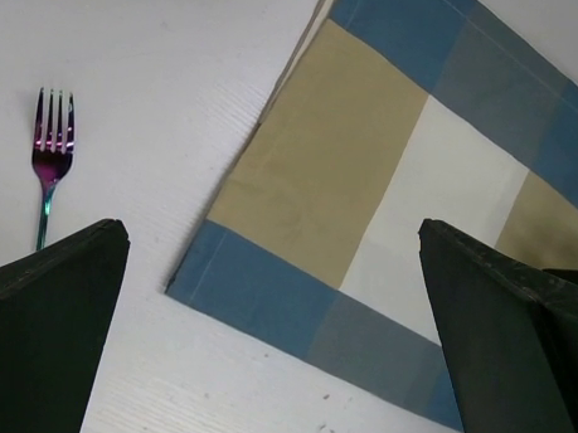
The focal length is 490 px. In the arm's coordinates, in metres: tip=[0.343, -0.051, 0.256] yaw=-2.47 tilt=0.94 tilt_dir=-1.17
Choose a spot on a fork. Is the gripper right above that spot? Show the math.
Fork: at (53, 154)
Where the gripper would land: (172, 200)
Error right in the image ≈ -0.083 m
Error up in the image ≈ 0.034 m
Image right, in the arm's axes = (cos(yaw), sin(yaw)) = (cos(-2.47), sin(-2.47)) = (-0.783, -0.622)
Image up, in the arm's axes = (-sin(yaw), cos(yaw)) = (0.622, -0.783)
Move = error right × image right + error up × image up = -0.083 × (-0.783, -0.622) + 0.034 × (0.622, -0.783) = (0.086, 0.025) m
New position = tip + move = (0.343, -0.051) + (0.086, 0.025) = (0.429, -0.026) m
Distance to move = √(0.086² + 0.025²) = 0.090 m
Lined up (within 0.02 m)? 0.090 ≥ 0.02, so no
